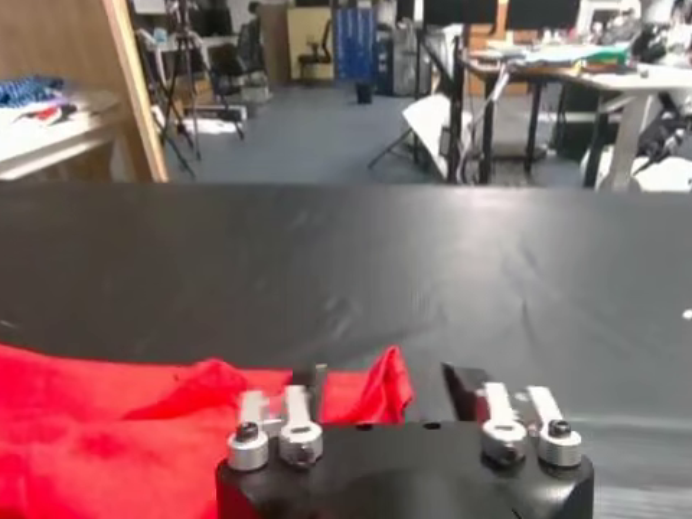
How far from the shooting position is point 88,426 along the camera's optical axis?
0.217 m

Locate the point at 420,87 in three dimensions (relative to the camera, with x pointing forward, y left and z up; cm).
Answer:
(555.3, -87.5, 201.8)

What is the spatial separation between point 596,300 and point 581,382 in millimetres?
90

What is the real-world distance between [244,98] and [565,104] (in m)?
3.526

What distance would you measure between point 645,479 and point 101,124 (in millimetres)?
1179

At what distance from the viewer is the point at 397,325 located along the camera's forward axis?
30.9 cm

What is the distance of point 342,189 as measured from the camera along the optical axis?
21.27 inches

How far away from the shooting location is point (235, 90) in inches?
220.66

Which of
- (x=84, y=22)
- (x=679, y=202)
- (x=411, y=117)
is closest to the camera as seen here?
(x=679, y=202)

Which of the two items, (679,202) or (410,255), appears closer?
(410,255)

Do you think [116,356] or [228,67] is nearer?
[116,356]

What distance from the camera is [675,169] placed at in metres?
2.322

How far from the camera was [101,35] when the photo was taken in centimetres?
132.0

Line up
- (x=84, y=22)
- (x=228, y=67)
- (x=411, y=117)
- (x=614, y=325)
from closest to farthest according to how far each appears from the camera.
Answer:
(x=614, y=325) < (x=84, y=22) < (x=411, y=117) < (x=228, y=67)

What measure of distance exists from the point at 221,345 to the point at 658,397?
251 mm

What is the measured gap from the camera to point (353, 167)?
10.821 ft

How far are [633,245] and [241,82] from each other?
577.6 cm

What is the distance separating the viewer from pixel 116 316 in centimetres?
33.6

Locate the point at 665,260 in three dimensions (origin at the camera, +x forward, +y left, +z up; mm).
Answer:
(365, -254, -1)

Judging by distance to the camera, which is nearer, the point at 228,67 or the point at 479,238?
the point at 479,238

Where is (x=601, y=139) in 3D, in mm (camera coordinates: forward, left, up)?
(1962, -1085, 510)

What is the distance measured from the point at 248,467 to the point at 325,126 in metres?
4.544

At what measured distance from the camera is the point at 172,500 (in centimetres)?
18.2
